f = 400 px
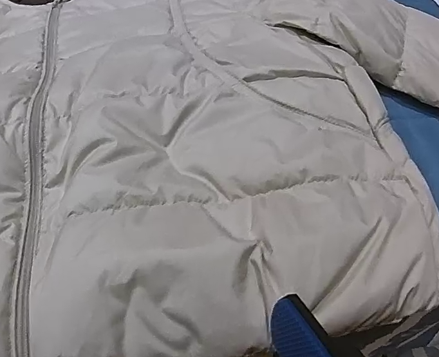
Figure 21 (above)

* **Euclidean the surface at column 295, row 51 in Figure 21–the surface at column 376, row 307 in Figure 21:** 245 mm
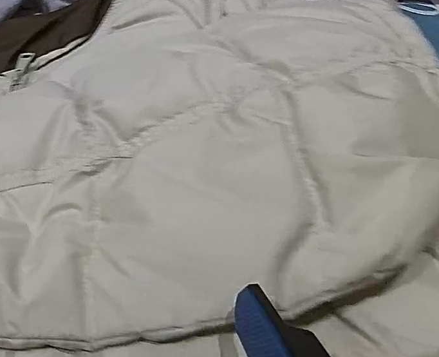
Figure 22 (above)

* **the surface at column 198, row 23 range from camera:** 282 mm
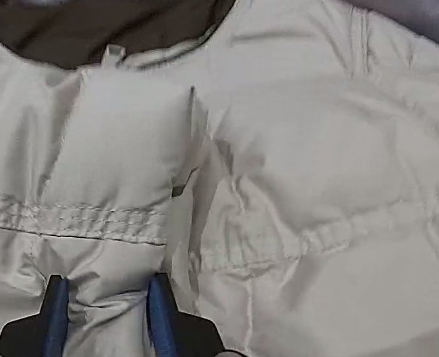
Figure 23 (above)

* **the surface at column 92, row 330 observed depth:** 100 mm
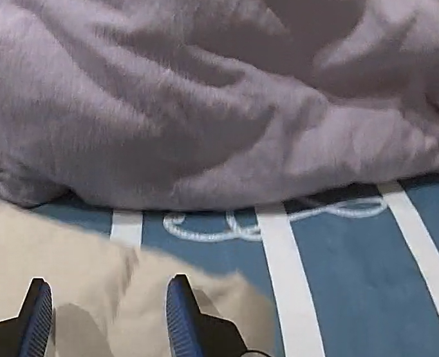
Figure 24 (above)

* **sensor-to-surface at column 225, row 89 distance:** 301 mm
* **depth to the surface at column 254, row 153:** 330 mm
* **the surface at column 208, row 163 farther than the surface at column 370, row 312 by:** 54 mm
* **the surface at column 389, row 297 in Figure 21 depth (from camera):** 213 mm
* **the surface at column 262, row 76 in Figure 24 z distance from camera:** 309 mm
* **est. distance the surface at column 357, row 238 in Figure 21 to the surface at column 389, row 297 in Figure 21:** 40 mm
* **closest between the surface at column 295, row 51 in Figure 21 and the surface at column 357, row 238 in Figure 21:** the surface at column 357, row 238 in Figure 21
